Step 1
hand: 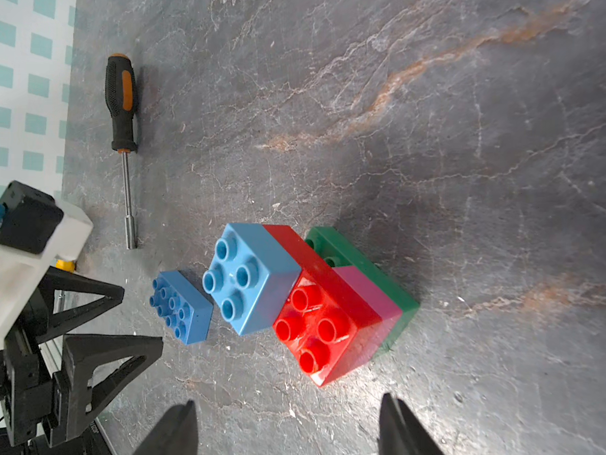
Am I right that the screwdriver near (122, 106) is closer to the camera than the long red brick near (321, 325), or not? No
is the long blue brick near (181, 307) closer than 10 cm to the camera No
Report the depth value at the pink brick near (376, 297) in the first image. 15.3 cm
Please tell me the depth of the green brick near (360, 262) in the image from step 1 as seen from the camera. 17.8 cm
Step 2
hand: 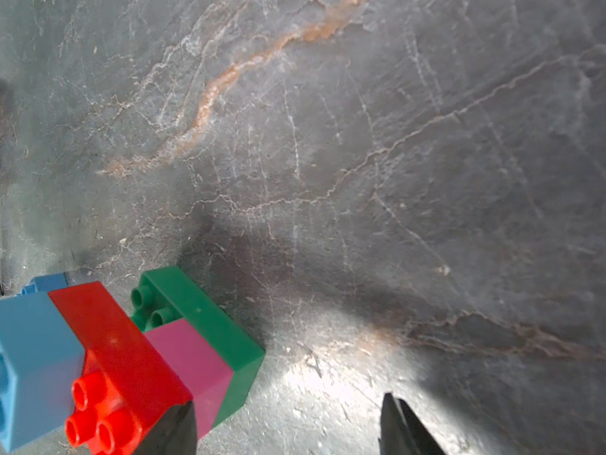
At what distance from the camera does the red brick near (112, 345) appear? 11.0 cm
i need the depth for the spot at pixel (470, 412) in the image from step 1 15.3 cm
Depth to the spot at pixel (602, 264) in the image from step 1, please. 12.8 cm
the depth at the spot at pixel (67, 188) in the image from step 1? 54.7 cm
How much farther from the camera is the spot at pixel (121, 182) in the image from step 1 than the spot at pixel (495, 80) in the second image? 30.9 cm
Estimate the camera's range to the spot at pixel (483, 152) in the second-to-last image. 15.3 cm
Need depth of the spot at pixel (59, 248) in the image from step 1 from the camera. 21.1 cm
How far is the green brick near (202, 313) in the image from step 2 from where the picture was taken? 14.3 cm
